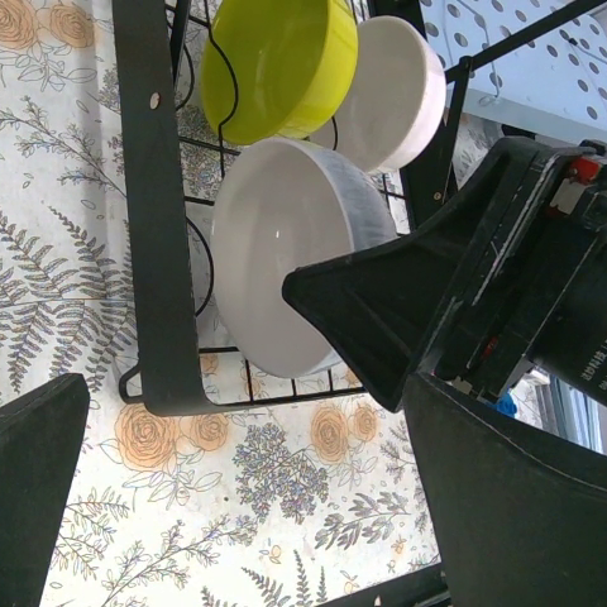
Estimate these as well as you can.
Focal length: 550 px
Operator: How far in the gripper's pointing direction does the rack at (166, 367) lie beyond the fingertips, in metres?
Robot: 0.059 m
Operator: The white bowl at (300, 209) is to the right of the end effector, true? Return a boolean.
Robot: true
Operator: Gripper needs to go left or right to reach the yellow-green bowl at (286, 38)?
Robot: right
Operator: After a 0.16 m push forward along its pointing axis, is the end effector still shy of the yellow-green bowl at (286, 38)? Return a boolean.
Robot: true
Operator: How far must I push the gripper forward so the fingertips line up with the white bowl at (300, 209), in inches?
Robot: 5.6 in
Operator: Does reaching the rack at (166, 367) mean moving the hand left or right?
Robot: left
